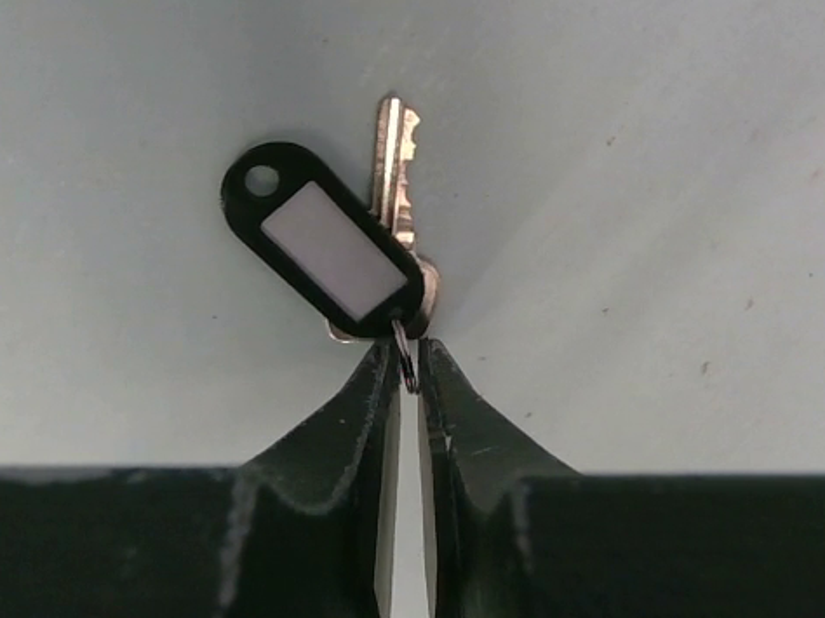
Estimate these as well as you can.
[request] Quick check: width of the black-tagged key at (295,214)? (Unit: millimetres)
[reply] 22
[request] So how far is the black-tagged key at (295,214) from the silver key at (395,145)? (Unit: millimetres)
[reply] 24
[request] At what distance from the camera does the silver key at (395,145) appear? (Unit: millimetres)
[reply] 134
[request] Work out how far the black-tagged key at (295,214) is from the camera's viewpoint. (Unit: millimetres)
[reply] 134
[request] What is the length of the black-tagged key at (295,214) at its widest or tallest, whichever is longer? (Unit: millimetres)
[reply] 49
